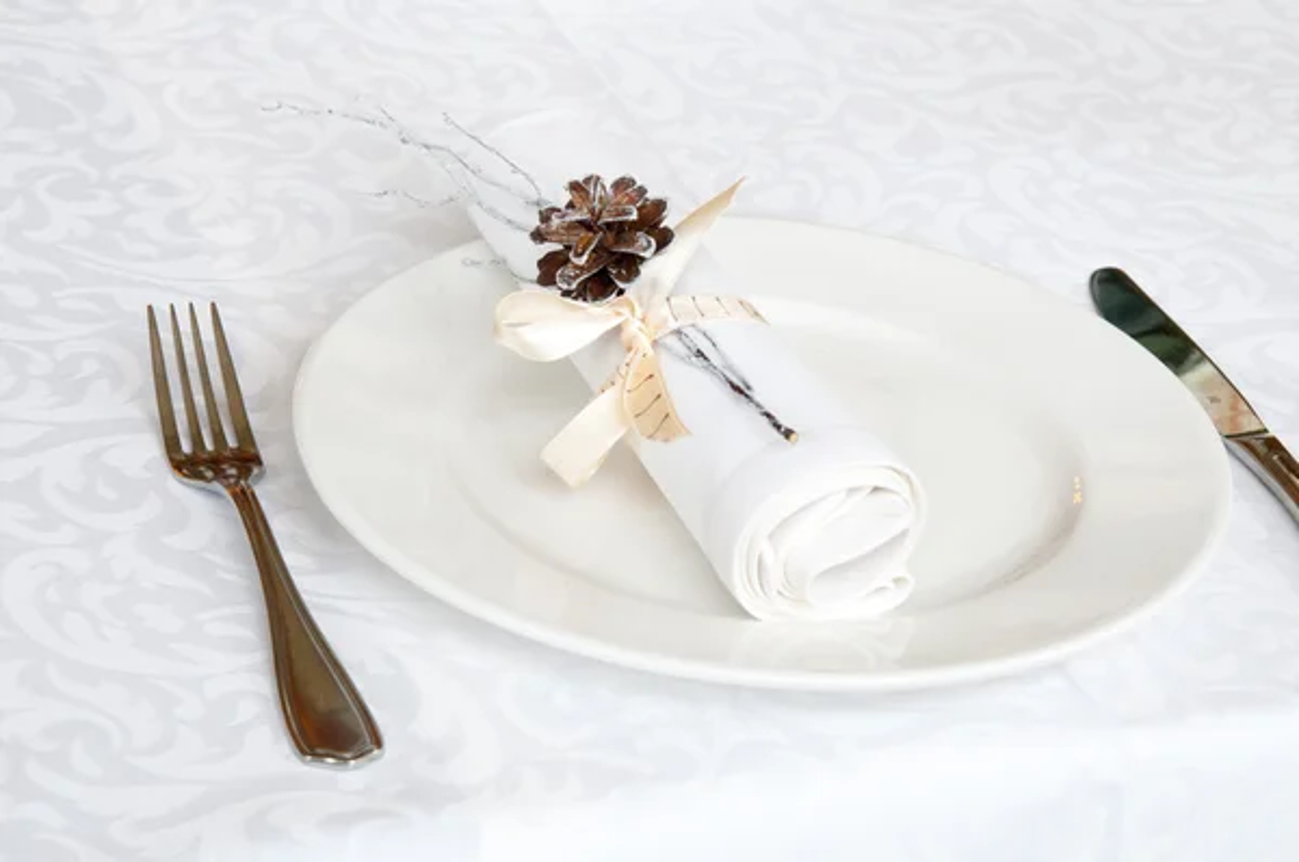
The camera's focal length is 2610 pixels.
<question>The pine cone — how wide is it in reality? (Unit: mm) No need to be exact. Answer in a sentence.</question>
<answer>A gripper closing on the pine cone needs an opening of about 39 millimeters.</answer>
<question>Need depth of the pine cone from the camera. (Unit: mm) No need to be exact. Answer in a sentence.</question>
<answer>The image puts the pine cone at a depth of 682 millimeters.</answer>
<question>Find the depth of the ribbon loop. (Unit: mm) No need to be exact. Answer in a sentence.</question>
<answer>Looking through the camera, the ribbon loop is about 683 millimeters away.</answer>
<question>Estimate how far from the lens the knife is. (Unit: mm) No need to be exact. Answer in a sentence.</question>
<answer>From the lens, the knife is about 742 millimeters away.</answer>
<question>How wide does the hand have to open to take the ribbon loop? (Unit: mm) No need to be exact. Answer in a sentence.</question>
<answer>In reality, the ribbon loop is 58 millimeters wide.</answer>
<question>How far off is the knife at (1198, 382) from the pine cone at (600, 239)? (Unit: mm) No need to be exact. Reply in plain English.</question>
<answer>Straight-line distance, the pine cone at (600, 239) to the knife at (1198, 382): 183 millimeters.</answer>
